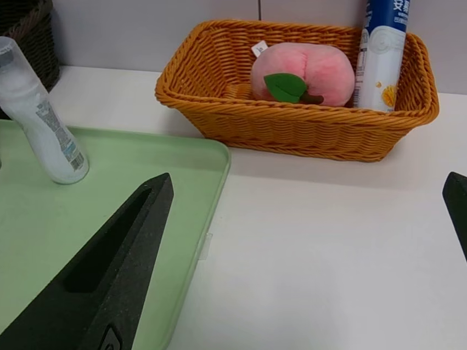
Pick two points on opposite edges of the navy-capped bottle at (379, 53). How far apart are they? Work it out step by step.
Physical span ≈ 4.8 cm
Endpoints: (359, 51), (402, 56)
Span in pixels = √((402 - 359)² + (56 - 51)²) = 43 px
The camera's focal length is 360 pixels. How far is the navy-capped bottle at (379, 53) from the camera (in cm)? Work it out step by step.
Depth = focal length × physical span / span in pixels = 360 × 4.8 / 43 = 40.2 cm
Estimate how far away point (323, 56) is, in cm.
39.4
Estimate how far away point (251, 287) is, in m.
0.316
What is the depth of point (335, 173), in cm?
41.4
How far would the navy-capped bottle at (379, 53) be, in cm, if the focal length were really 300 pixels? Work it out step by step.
Depth = focal length × physical span / span in pixels = 300 × 4.8 / 43 = 33.5 cm
